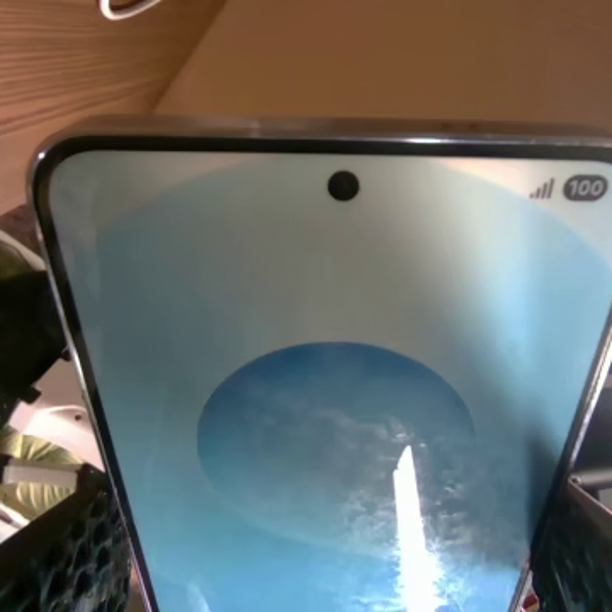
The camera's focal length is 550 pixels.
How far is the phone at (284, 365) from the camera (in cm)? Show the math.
Actual span: about 6.8 cm
Edges: (79, 365), (607, 365)
Span in pixels = 607 - 79 = 528 px
Depth = focal length * actual span / span in pixels = 550 * 6.8 / 528 = 7.1 cm
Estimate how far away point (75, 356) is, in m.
0.071
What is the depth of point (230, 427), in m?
0.076
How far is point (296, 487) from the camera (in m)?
0.081
